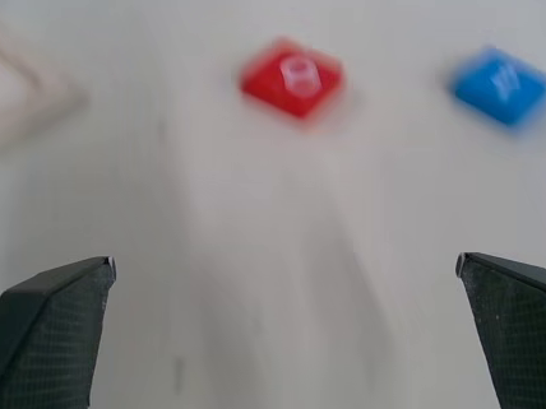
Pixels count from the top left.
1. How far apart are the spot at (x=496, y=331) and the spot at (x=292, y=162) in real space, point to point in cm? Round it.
It comes to 11 cm.
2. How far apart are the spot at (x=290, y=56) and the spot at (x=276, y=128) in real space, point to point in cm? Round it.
It comes to 4 cm.
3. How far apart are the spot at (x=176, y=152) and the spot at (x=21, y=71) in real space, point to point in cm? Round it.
It comes to 8 cm.
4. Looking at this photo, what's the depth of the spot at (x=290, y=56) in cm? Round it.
Approximately 21 cm.
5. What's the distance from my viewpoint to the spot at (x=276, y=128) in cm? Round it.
That's 19 cm.
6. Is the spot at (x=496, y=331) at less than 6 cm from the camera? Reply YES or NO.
NO
